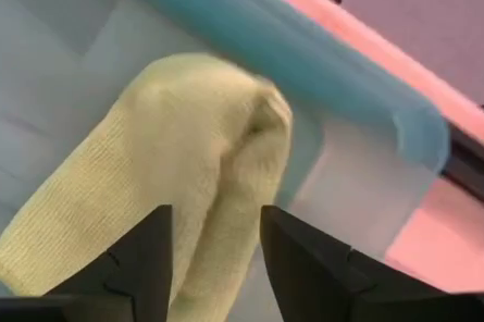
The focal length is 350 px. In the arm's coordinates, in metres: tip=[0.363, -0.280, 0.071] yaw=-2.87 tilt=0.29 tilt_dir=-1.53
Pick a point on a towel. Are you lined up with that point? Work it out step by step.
Towel: at (185, 149)
Where the gripper would land: (211, 196)
Gap right in the image ~ -0.011 m
Gap up in the image ~ 0.020 m
Image right, in the arm's axes = (cos(yaw), sin(yaw)) = (cos(-2.87), sin(-2.87)) = (-0.963, -0.268)
Image up, in the arm's axes = (-sin(yaw), cos(yaw)) = (0.268, -0.963)
Move = gap right * image right + gap up * image up = -0.011 * (-0.963, -0.268) + 0.020 * (0.268, -0.963) = (0.016, -0.016) m
Goal = tip + move = (0.363, -0.280) + (0.016, -0.016) = (0.379, -0.296) m
Length of the move = sqrt(0.016**2 + (-0.016)**2) = 0.023 m
Lined up (within 0.02 m)? 0.023 >= 0.02, so no
